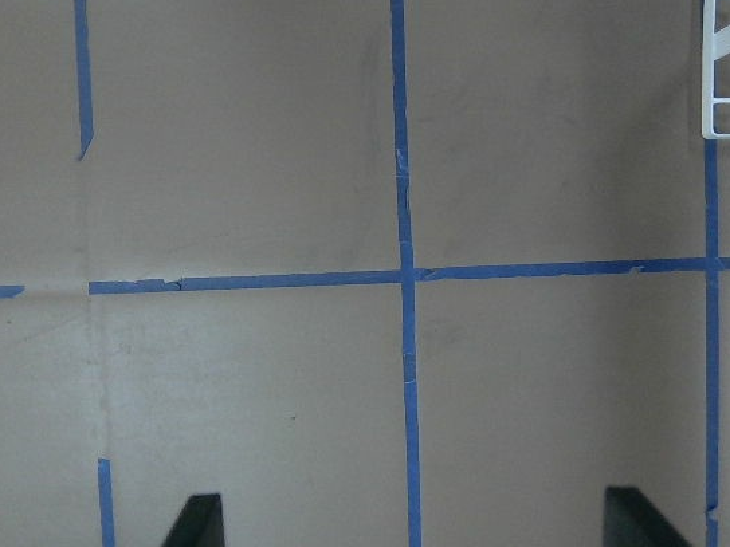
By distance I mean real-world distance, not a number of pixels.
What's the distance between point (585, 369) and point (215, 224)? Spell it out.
Thirty-one centimetres.
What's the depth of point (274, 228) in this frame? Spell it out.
Forty-nine centimetres.
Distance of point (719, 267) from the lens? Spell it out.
Forty-nine centimetres.
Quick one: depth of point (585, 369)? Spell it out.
Forty-nine centimetres.
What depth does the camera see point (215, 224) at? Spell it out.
Forty-nine centimetres.
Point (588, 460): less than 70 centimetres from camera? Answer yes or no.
Yes.
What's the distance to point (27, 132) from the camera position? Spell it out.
Forty-eight centimetres.
